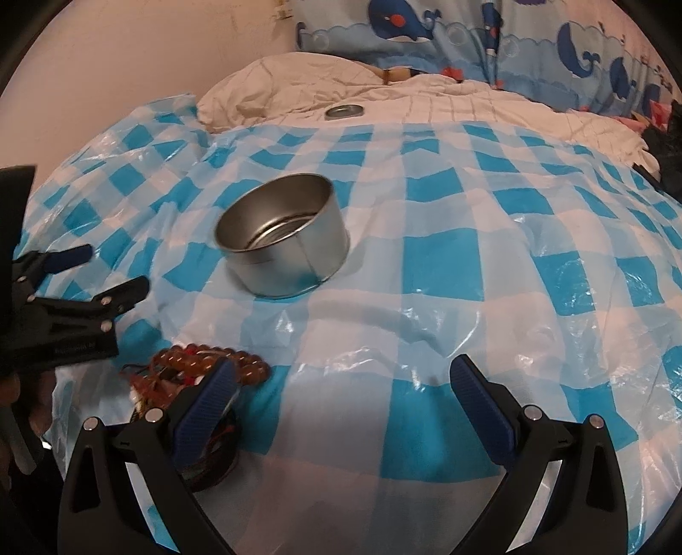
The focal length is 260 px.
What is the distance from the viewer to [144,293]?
5.96 inches

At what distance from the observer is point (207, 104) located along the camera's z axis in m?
0.546

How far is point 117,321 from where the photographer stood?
0.178m

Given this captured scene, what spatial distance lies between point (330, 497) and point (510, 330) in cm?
12.5

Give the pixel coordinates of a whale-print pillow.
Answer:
(469, 38)

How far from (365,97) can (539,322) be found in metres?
0.769

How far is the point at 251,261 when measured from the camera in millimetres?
161

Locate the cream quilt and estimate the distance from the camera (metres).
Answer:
(298, 86), 0.680 metres

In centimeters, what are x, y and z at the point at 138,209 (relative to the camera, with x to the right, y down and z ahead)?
(-32.7, -12.3, 31.5)

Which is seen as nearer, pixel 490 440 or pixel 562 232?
pixel 490 440

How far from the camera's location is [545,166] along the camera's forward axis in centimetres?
26.8

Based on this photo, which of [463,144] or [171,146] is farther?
[171,146]

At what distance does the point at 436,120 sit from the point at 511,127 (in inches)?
6.83

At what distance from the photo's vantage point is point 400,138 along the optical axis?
0.375 m

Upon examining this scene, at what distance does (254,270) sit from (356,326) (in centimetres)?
7.6

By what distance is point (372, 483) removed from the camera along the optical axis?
0.088 m

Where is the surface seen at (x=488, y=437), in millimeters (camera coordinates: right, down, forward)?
(49, 51, 68)

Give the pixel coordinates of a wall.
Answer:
(127,56)

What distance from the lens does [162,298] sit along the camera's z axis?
19.8 cm

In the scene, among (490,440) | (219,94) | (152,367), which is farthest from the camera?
(219,94)
